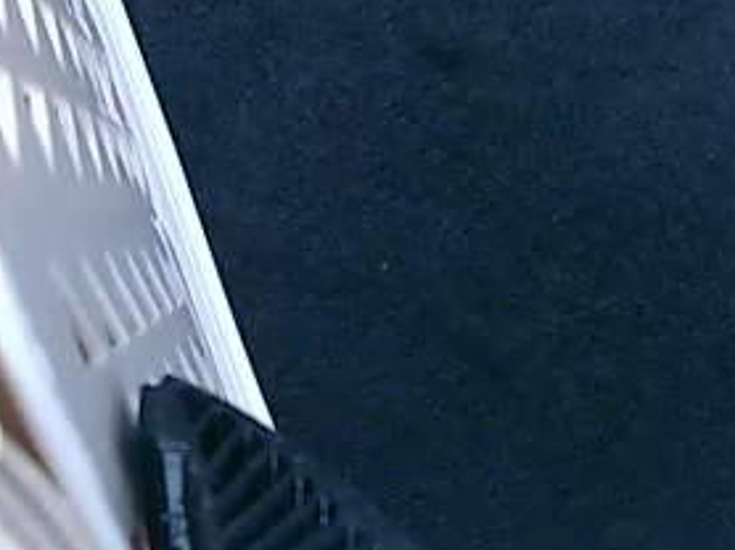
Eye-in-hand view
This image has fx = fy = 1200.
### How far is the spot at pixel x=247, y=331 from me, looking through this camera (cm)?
21.2

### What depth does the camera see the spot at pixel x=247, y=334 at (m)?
0.212

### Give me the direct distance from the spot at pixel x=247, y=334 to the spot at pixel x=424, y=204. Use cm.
3.8

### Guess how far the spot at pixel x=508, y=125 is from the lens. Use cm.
21.1

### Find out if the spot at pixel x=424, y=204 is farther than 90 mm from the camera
yes

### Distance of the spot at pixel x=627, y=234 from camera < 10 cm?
no

